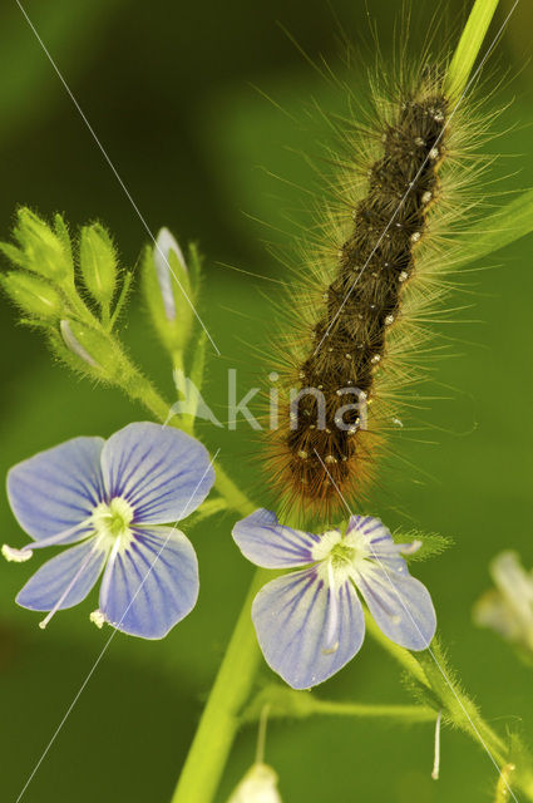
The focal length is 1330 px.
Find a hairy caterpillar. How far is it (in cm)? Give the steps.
Position in the image: (369, 290)
Edges: (305, 512), (437, 64)
Apparent size = √((437 − 305)² + (512 − 64)²) = 467 px
True size ≈ 2.6 cm
Distance = focal length × true size ÷ apparent size = 1330 × 2.6 ÷ 467 = 7.4 cm
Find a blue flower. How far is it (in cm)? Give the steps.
Position in the image: (329, 595)
Edges: (241, 550), (434, 610)
Apparent size = √((434 − 241)² + (610 − 550)²) = 202 px
True size ≈ 1.1 cm
Distance = focal length × true size ÷ apparent size = 1330 × 1.1 ÷ 202 = 7.2 cm
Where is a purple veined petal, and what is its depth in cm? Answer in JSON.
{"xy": [306, 626], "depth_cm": 7.2}
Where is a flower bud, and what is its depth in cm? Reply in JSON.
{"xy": [168, 291], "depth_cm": 7.1}
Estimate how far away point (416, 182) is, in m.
0.07
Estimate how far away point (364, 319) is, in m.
0.07
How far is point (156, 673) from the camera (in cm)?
9.2
